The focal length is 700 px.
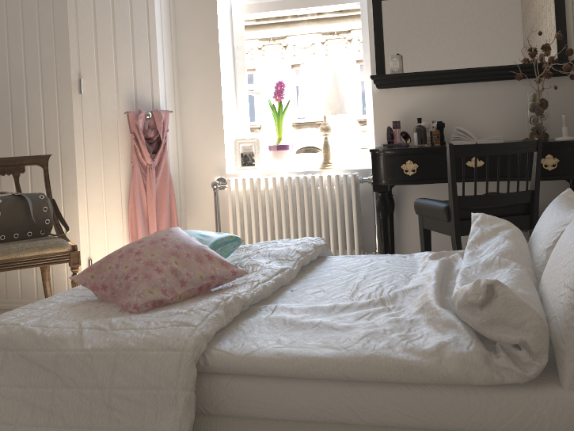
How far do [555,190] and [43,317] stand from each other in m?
2.95

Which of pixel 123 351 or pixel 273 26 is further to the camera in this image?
pixel 273 26

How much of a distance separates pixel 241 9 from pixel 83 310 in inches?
120

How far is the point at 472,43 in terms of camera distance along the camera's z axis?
388 cm

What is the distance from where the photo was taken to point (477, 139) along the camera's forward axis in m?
3.86

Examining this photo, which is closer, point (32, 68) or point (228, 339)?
point (228, 339)

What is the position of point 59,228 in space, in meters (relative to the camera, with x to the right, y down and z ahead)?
(-1.18, 0.07, 3.68)

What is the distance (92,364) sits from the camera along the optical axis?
5.26 ft

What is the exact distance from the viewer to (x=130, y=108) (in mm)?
4068

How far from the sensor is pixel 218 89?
4.34 meters

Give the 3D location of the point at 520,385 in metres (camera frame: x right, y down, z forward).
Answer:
(0.46, 0.33, 1.43)

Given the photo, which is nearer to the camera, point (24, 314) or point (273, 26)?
point (24, 314)

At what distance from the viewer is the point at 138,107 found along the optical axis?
13.4 ft

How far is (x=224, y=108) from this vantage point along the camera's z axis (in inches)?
172

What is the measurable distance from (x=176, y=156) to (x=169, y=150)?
113 mm

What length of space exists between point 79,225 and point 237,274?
2218 millimetres

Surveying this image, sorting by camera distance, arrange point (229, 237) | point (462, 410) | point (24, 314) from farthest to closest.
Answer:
point (229, 237) → point (24, 314) → point (462, 410)

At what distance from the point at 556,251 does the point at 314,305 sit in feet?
2.03

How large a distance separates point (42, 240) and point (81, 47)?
116 cm

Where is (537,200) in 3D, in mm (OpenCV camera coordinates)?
(1119, -67, 3133)

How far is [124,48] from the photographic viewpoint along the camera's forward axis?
13.2ft

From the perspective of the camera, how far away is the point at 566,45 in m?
3.73

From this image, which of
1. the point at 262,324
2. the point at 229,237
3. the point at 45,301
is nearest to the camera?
the point at 262,324
